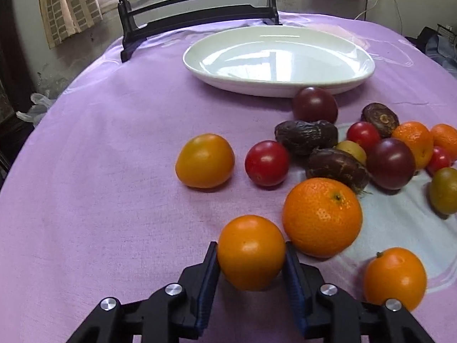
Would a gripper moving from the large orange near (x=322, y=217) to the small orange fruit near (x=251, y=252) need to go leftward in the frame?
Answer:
Yes
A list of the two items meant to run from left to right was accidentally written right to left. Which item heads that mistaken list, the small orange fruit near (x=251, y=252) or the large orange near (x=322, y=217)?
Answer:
The large orange
